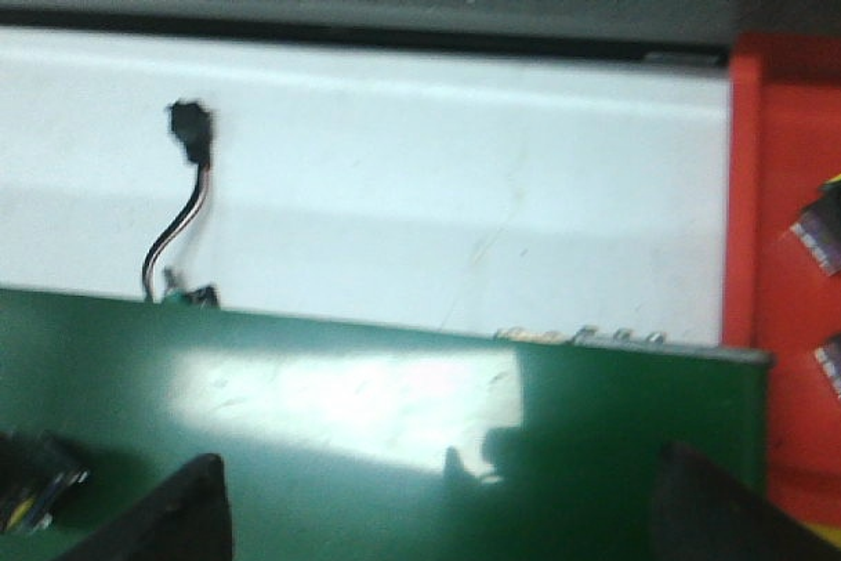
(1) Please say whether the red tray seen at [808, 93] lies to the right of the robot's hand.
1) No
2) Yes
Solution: 2)
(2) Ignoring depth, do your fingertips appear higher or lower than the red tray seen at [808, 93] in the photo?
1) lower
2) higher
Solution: 1)
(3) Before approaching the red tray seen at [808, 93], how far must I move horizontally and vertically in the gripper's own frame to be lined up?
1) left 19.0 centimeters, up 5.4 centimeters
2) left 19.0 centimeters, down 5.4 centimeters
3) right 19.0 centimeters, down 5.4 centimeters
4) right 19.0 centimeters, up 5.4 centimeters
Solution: 4)
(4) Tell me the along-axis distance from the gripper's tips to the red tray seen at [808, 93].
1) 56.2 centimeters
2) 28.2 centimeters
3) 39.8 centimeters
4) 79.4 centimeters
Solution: 2)
